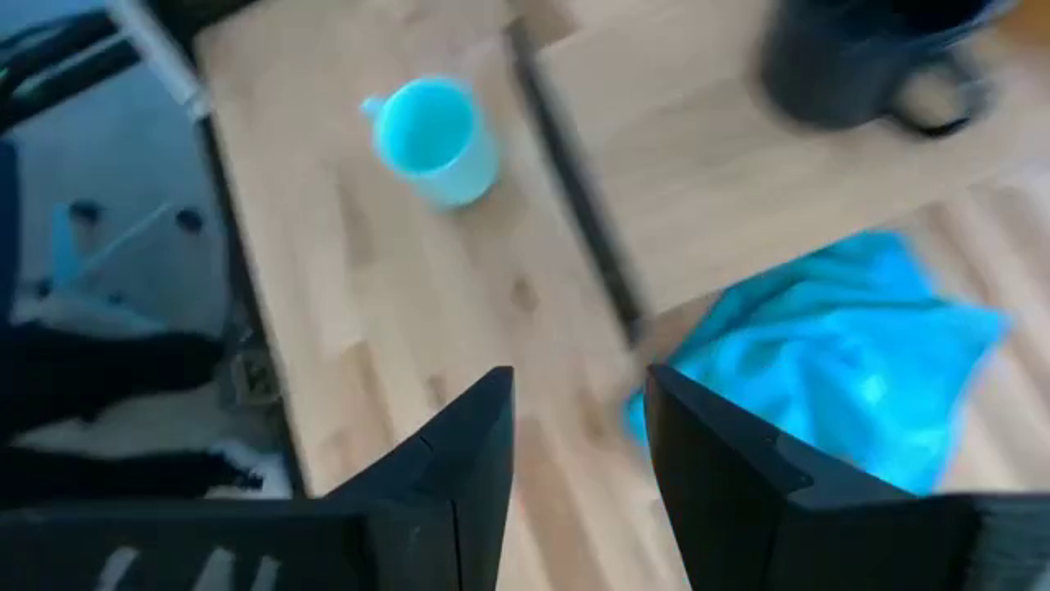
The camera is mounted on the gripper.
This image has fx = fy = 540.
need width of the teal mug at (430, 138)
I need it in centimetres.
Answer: About 9.1 cm across.
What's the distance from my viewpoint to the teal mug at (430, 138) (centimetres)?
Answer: The camera is 48.3 cm from the teal mug at (430, 138).
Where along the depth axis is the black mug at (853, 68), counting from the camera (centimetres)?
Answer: Maybe 25.3 cm.
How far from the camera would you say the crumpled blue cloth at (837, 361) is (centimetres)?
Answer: Depth: 39.7 cm.
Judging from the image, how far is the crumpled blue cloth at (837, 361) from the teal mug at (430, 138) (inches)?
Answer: Straight line: 15.1 in.
